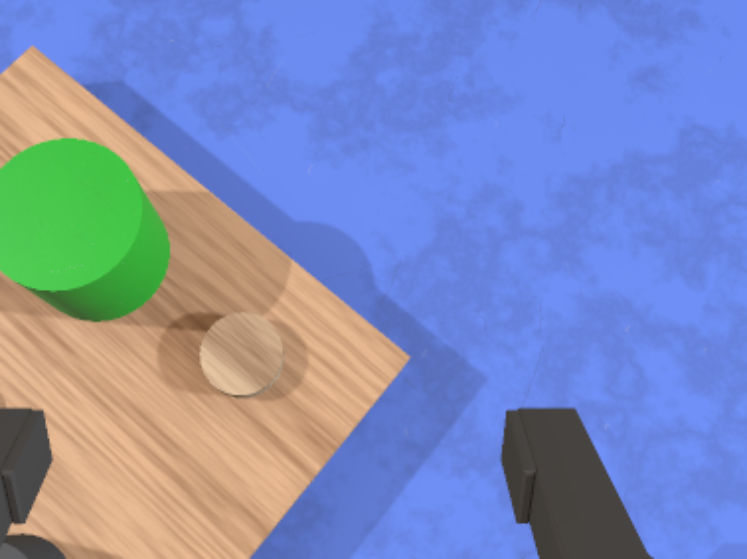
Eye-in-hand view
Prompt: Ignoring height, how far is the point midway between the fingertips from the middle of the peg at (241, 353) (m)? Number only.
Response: 0.040

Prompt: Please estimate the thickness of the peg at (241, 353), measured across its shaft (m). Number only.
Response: 0.028

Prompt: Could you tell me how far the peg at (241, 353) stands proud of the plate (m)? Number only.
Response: 0.010

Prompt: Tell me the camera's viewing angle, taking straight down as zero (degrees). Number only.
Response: 14

